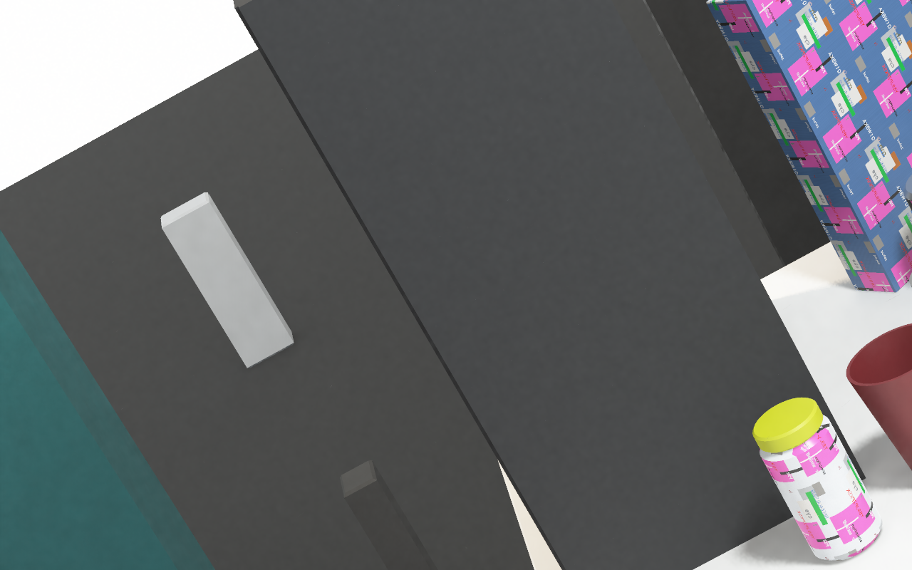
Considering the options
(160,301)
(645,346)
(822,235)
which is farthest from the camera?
(160,301)

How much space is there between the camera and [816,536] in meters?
2.57

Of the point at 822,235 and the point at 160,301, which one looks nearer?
the point at 822,235

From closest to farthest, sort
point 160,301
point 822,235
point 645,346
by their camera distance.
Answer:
point 645,346 → point 822,235 → point 160,301

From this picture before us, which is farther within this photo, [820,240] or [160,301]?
[160,301]

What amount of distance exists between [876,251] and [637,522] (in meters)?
0.41

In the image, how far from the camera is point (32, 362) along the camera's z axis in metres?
4.04

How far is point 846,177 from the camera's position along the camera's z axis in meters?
2.90

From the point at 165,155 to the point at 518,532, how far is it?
251.6 cm

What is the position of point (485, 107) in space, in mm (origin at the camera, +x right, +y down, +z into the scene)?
(23, -138, 2526)

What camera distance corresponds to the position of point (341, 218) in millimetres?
6052

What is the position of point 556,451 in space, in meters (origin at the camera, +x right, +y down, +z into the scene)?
(0.081, 0.135, 2.635)

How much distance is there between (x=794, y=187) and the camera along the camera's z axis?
4.37 metres

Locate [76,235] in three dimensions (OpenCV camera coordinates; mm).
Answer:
(-789, -103, 6752)

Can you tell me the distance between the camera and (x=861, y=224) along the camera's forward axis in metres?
2.91

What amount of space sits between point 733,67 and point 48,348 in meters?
0.98

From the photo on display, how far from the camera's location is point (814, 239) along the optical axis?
14.434 ft

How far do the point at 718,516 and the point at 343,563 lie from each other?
215.6 centimetres

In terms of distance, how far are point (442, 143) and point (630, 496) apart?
0.35 meters

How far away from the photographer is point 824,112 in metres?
2.88

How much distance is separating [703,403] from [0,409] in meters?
1.62

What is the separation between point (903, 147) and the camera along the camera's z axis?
293.7 cm
